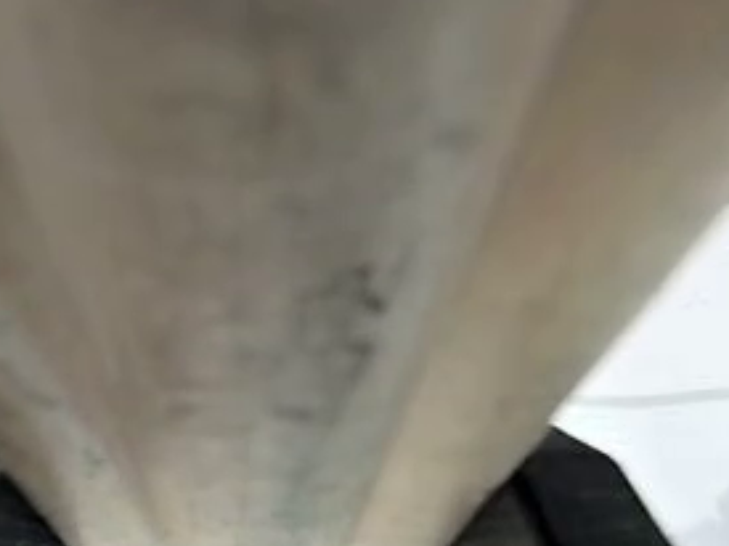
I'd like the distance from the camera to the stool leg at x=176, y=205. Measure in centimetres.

4.1 centimetres from the camera.

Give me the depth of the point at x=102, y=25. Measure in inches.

The depth is 1.4 inches.

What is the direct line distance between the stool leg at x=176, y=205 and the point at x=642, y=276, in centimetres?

They're about 3.1 centimetres apart.

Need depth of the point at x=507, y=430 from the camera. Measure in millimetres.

The camera is 63 millimetres from the point at x=507, y=430.

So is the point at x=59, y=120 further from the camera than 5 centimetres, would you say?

no

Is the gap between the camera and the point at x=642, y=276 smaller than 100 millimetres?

yes

